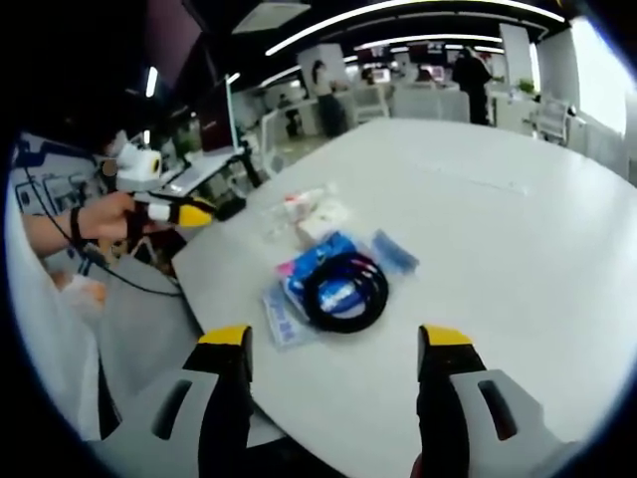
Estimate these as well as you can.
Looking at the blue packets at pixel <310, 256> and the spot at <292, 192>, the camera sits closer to the blue packets at pixel <310, 256>.
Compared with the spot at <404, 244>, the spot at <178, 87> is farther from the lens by 234.3 cm.
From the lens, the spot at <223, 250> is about 44.0 cm away.
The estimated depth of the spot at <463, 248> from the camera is 27.7 cm.
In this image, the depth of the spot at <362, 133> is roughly 85.5 cm.
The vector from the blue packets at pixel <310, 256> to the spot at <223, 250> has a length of 24.1 cm.
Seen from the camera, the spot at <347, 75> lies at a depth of 304.6 cm.
